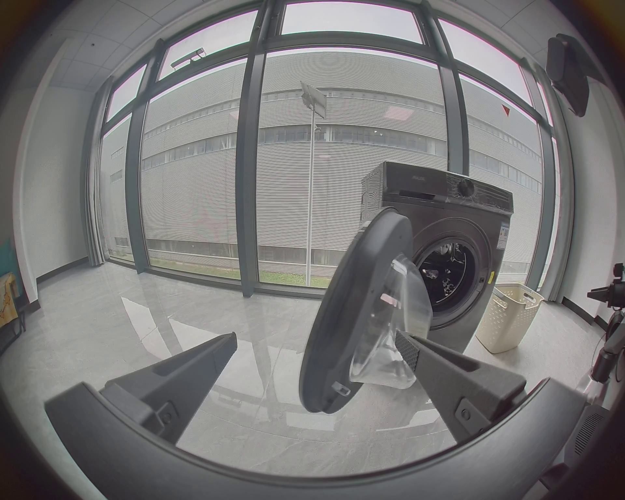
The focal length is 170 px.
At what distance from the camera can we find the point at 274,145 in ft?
3.470

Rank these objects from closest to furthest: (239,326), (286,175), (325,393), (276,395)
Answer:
(325,393), (276,395), (239,326), (286,175)

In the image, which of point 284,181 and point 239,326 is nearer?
point 239,326

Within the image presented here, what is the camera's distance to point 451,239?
1.545 ft

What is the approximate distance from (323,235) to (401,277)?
3.020ft

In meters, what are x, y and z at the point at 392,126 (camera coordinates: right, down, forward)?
(0.548, -0.841, 0.928)

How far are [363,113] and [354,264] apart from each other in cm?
123.5

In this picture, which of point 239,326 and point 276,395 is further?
point 239,326

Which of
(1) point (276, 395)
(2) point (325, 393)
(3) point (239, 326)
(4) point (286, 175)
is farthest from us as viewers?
(4) point (286, 175)

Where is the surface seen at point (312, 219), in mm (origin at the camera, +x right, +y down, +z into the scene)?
(6, -206, 1160)

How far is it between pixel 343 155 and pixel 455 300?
1034 mm

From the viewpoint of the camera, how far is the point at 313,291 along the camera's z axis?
49.04 inches

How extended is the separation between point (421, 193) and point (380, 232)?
359 millimetres

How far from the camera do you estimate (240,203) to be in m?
1.035

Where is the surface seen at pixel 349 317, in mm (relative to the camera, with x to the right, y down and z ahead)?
(42, 76, 180)

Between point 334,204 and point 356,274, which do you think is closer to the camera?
point 356,274

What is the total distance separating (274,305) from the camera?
3.763 ft

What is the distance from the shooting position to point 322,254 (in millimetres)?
1213

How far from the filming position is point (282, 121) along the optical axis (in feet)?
3.305

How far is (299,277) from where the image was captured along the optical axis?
1.280 metres

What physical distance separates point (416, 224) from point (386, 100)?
106.7 cm

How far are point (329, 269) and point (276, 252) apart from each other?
0.410 m

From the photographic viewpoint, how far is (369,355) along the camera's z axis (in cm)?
22.6
